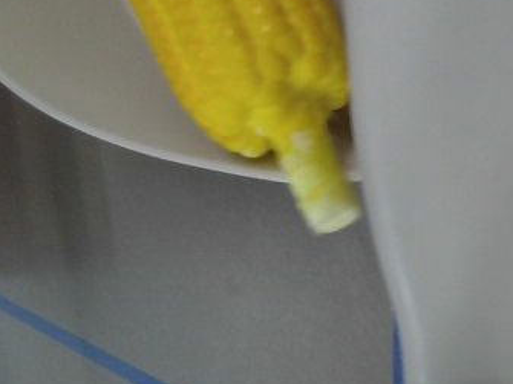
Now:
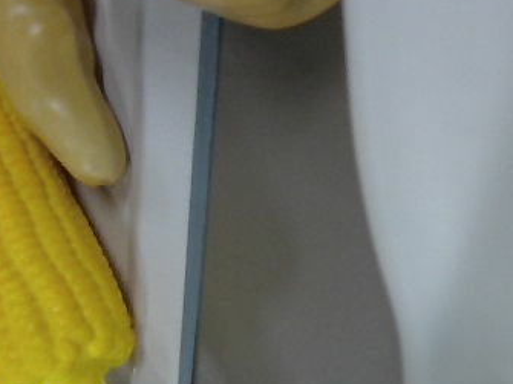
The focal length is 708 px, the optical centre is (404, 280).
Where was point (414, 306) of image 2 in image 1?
moved
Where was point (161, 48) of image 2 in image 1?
out of view
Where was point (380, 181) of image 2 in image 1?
moved
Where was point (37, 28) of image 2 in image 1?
out of view
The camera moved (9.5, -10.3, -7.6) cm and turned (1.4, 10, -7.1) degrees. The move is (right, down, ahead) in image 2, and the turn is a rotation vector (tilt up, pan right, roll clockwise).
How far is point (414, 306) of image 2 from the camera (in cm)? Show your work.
Match in image 1: it moved, so can't triangulate
Depth: about 11.1 cm
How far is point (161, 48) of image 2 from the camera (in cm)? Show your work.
Match in image 1: out of view, so can't triangulate
Depth: about 22.3 cm
